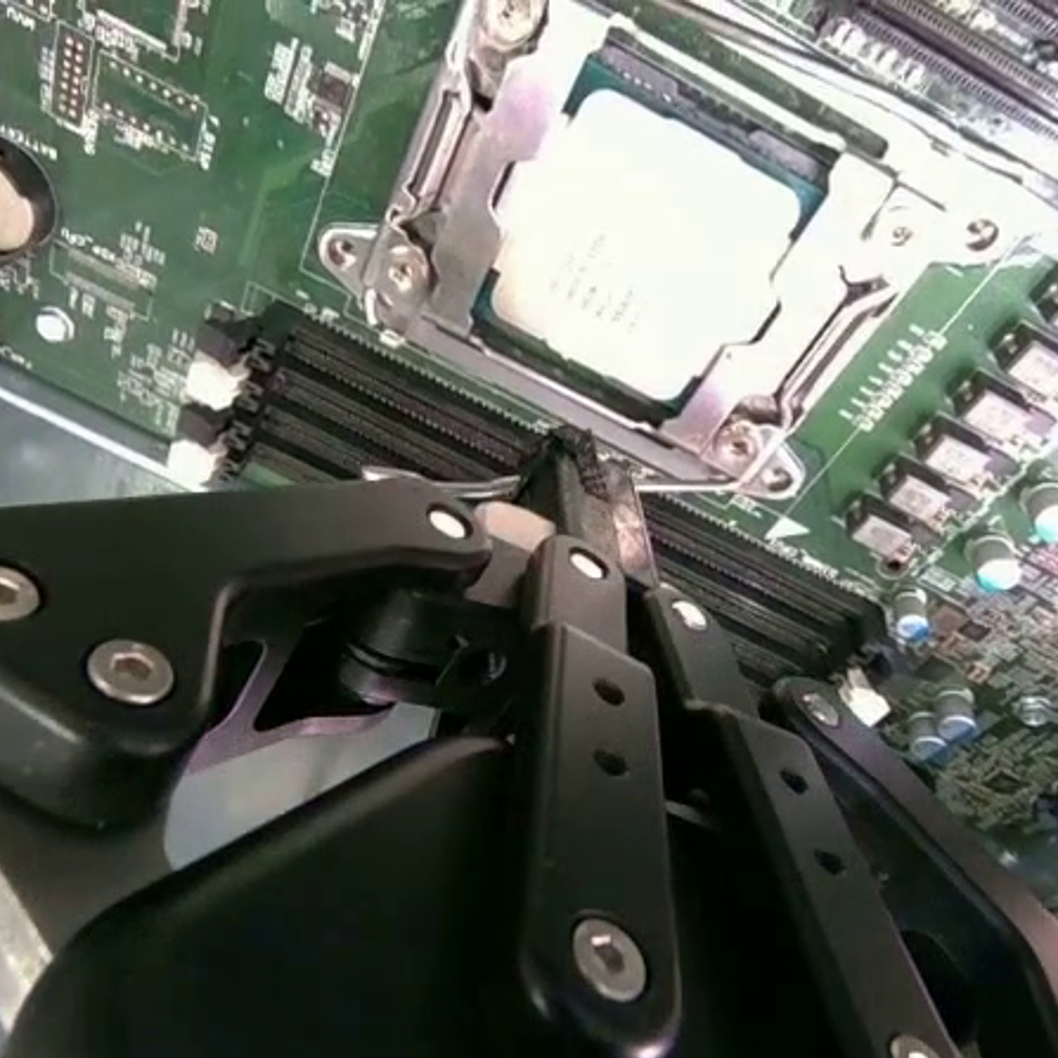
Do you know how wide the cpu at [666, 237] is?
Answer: 48 mm
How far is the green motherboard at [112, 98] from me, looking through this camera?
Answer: 168 mm
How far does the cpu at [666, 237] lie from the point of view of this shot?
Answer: 155 mm
